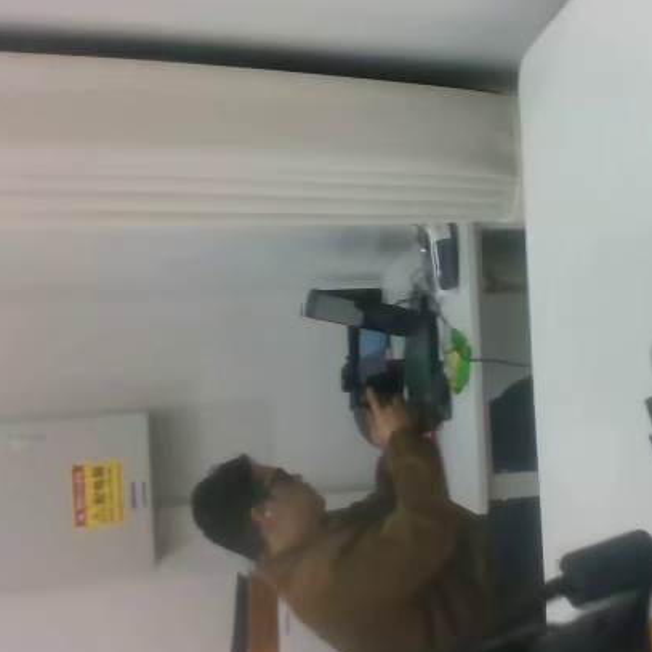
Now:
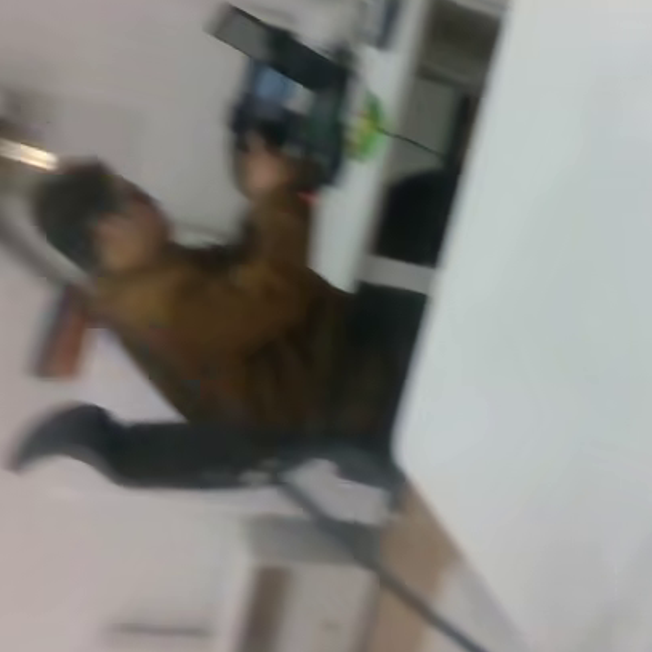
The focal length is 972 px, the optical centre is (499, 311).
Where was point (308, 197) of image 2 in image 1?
[432, 436]
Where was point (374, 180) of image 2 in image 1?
[476, 404]
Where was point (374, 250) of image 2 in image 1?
[494, 469]
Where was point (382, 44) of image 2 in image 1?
[449, 284]
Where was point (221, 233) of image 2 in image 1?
[361, 489]
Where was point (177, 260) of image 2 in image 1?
[332, 527]
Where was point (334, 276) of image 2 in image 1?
[469, 502]
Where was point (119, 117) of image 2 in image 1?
[251, 411]
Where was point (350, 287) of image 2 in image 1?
[484, 509]
